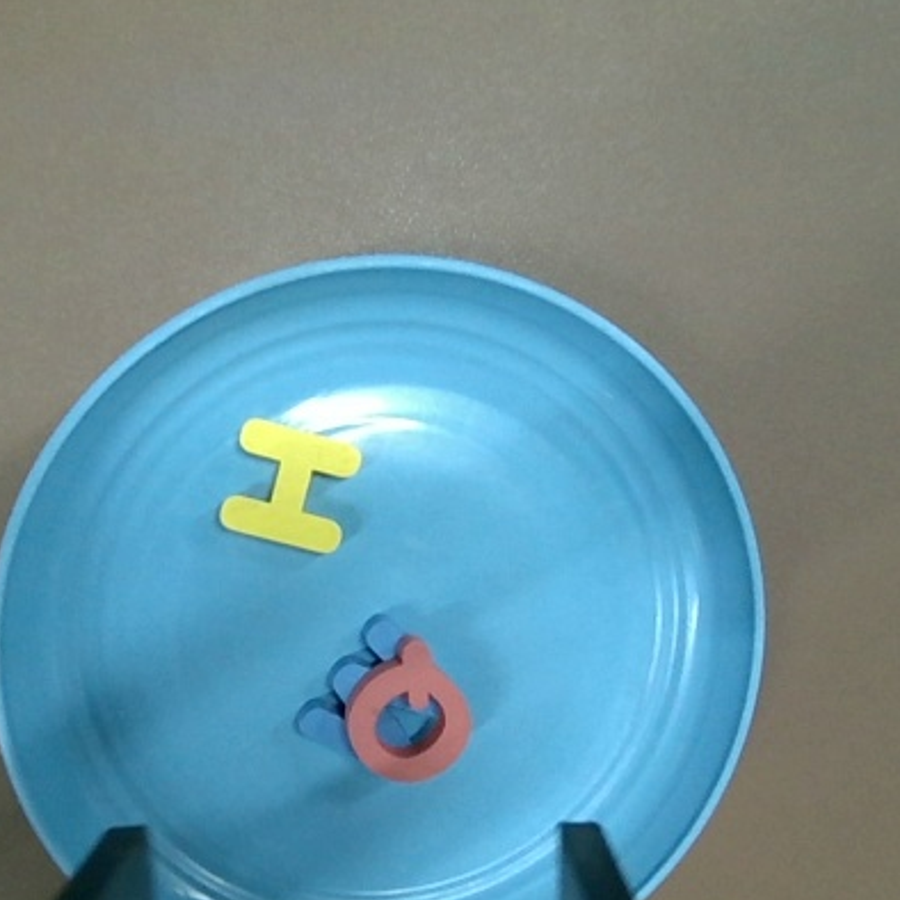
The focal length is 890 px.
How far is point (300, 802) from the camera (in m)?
0.25
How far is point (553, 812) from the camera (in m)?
0.25
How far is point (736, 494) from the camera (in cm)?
22.8
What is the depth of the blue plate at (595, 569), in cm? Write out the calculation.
Real span: about 19.5 cm
Edge pixels: (97, 383), (660, 880)
Apparent span = sqrt((660 - 97)^2 + (880 - 383)^2) = 751 px
Distance = focal length * real span / apparent span = 890 * 19.5 / 751 = 23.1 cm
